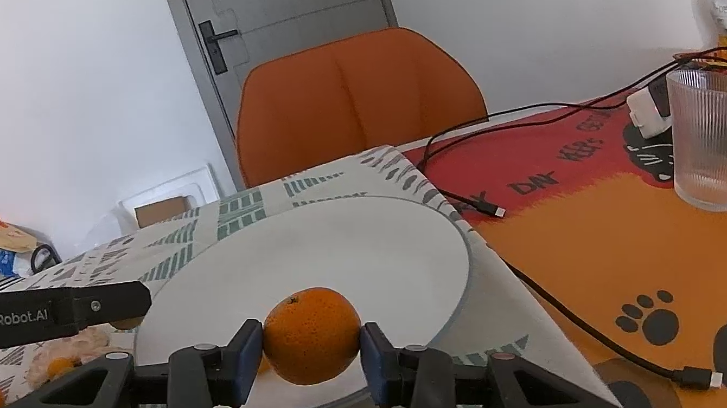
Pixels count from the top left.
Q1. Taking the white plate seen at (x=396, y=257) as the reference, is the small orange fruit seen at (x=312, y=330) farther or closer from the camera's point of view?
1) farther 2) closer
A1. 2

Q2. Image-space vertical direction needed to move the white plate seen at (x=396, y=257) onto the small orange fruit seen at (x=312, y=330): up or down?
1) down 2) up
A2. 1

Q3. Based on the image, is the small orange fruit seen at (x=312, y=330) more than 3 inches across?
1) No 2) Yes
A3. 1

